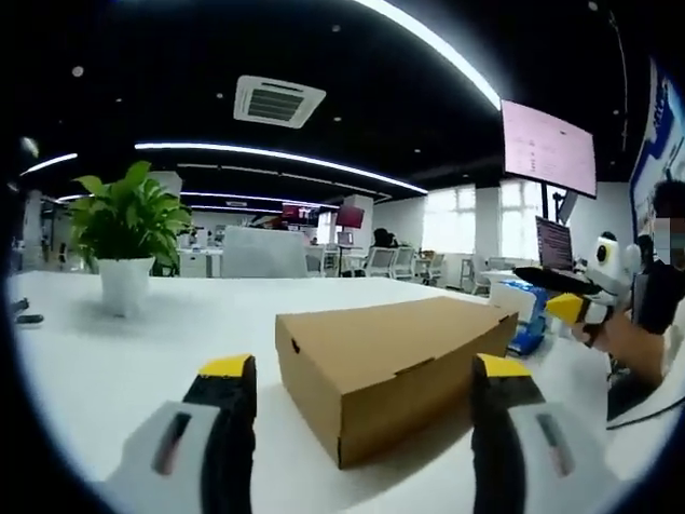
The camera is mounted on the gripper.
Kindly provide the distance between the spot at (361,265) and the spot at (268,173). [m] Answer: My estimate is 3.29 m.
Estimate the distance from the camera to the spot at (268,173). [m] Answer: Maybe 4.98 m.
Guess how far the spot at (386,219) is from the lens. [m] Answer: The spot at (386,219) sits about 6.23 m away.
If you measured from the camera, would the spot at (396,249) or the spot at (316,423) be closer? Answer: Closer: the spot at (316,423)
How far off is the spot at (272,116) from whoever took this picture? [m] Answer: Somewhere near 2.35 m.
distance camera the spot at (211,230)
[m] Answer: The spot at (211,230) sits about 5.19 m away.
